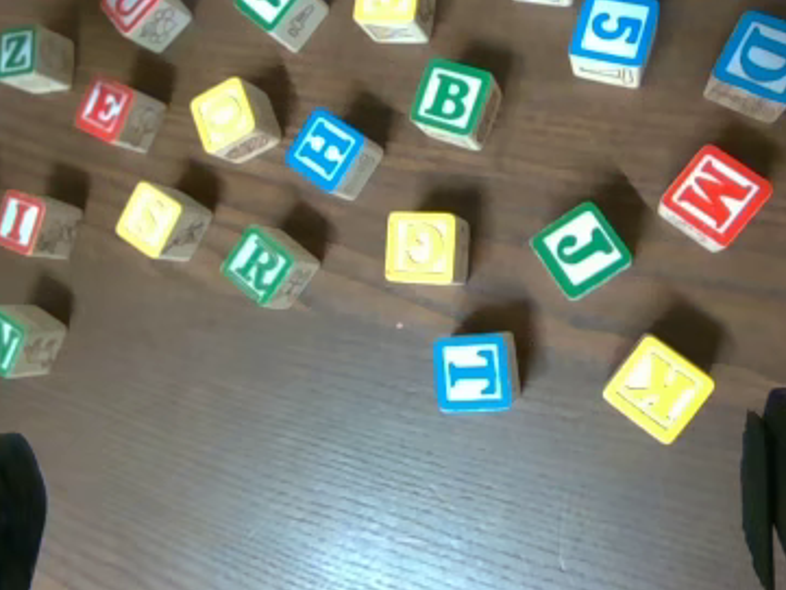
> If someone slid the green cube near (582, 251) farther out on the gripper's same side, would it move right or left as seen by the camera?
Right
> If the camera had to dodge the yellow cube near (658, 388), which way should it dodge, left or right?
Left
> Would an arrow drawn from the gripper pointing toward the yellow cube near (658, 388) aim to the left or right?
Right
